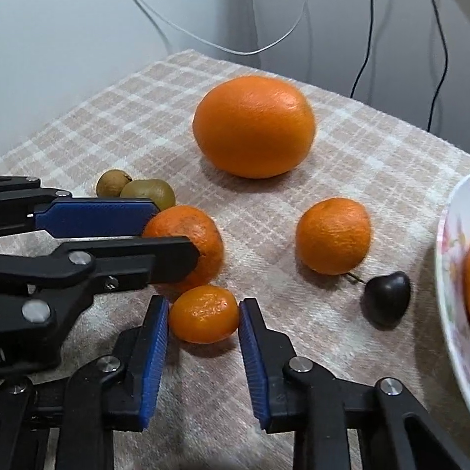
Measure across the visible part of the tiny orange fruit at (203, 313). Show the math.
True size ≈ 2.4 cm
Opposite edges: (203, 285), (203, 344)
Size in pixels = 344 − 285 = 59 px
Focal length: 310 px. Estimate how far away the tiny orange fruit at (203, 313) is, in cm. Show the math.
Depth = focal length × true size ÷ size in pixels = 310 × 2.4 ÷ 59 = 12.6 cm
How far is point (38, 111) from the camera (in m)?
0.304
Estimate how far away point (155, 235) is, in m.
0.133
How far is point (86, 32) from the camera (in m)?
0.291
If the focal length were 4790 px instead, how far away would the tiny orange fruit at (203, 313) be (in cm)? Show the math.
Depth = focal length × true size ÷ size in pixels = 4790 × 2.4 ÷ 59 = 194.8 cm
